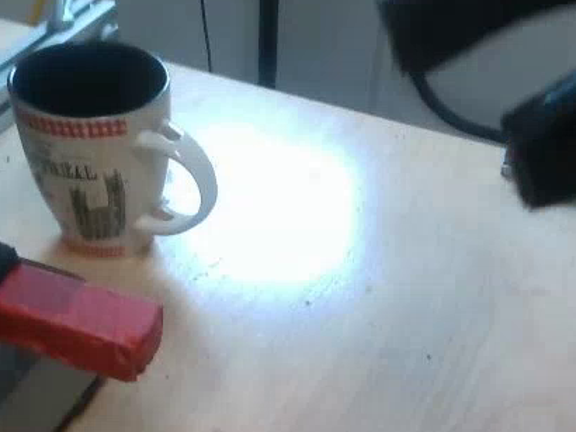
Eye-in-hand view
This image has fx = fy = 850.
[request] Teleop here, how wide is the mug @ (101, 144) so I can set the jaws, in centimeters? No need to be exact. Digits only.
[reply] 8
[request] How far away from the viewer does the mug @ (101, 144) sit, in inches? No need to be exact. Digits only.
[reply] 17
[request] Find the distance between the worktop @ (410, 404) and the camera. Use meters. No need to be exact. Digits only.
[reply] 0.43
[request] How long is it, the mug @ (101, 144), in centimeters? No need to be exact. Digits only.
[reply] 11
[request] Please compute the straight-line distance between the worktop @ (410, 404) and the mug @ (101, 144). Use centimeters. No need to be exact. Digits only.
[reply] 20
